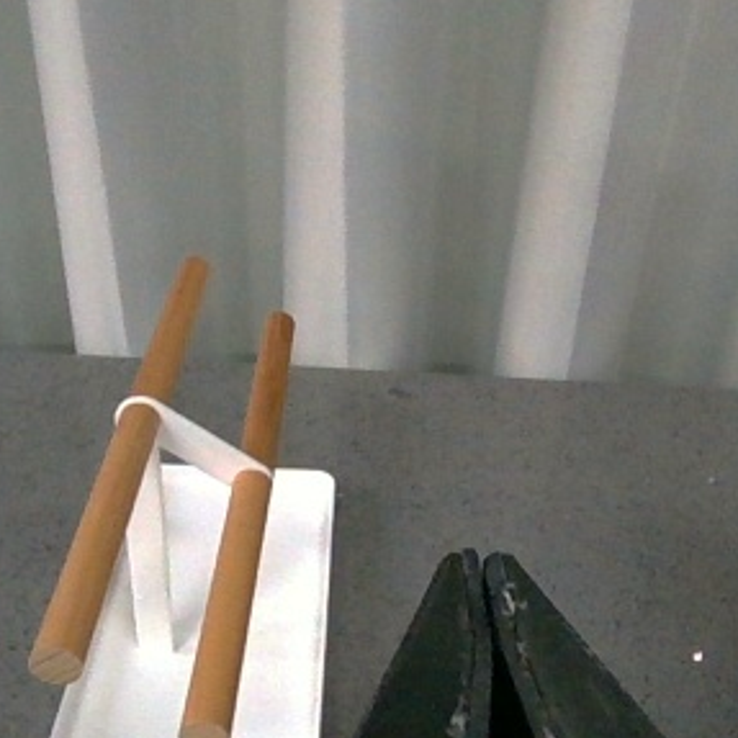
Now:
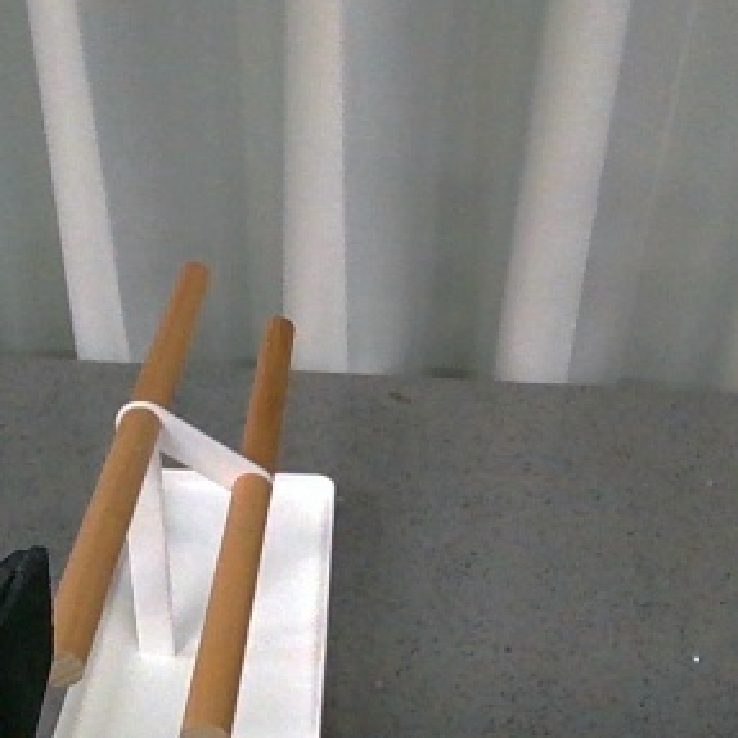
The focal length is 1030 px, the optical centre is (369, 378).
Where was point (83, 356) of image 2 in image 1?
[82, 350]
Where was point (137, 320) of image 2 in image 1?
[136, 314]
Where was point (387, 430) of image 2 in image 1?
[387, 426]
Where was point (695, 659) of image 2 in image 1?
[696, 657]
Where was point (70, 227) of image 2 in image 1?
[69, 221]
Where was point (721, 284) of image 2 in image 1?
[723, 280]
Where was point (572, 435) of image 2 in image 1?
[573, 432]
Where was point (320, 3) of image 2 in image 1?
out of view
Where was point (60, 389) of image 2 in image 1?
[59, 384]
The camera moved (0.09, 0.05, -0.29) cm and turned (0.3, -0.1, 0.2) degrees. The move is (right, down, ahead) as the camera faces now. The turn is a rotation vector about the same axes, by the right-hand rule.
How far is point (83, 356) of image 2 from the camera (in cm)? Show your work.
Same point in image 1: (82, 350)
Lens distortion: small
With the camera's turn undone = (82, 350) rotated by (-0.3, 0.1, -0.2) degrees = (84, 356)
Parallax in x = 84 - 83 = 1 px, too small to triangulate
Estimated depth ≈ 69.4 cm
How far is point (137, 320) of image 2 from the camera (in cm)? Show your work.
Same point in image 1: (136, 314)
Lens distortion: small
With the camera's turn undone = (136, 314) rotated by (-0.3, 0.1, -0.2) degrees = (138, 320)
Parallax in x = 138 - 137 = 1 px, too small to triangulate
Estimated depth ≈ 66.3 cm
